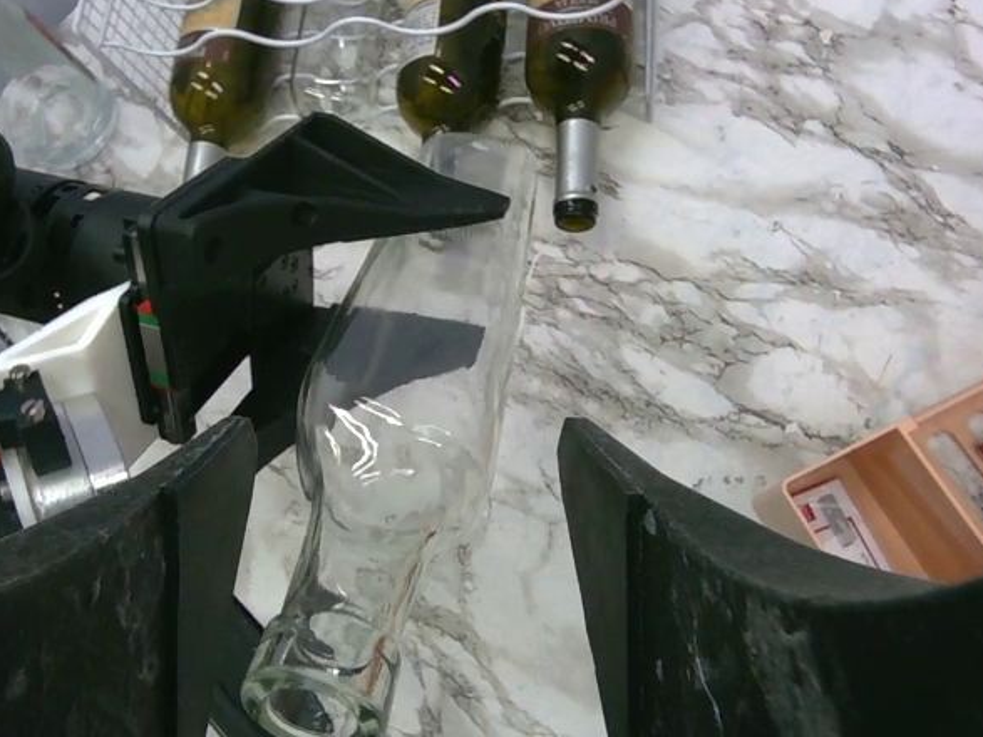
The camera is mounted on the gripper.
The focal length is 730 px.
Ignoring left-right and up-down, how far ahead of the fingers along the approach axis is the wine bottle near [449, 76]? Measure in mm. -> The approach-axis offset between the TCP and the wine bottle near [449, 76] is 364 mm.
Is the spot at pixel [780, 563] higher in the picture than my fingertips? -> No.
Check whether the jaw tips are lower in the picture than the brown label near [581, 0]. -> Yes.
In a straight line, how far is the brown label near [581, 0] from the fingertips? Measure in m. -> From the end effector fingertips to the brown label near [581, 0] it is 0.407 m.
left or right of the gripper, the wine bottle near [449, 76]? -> To reach the wine bottle near [449, 76], the hand has to go right.
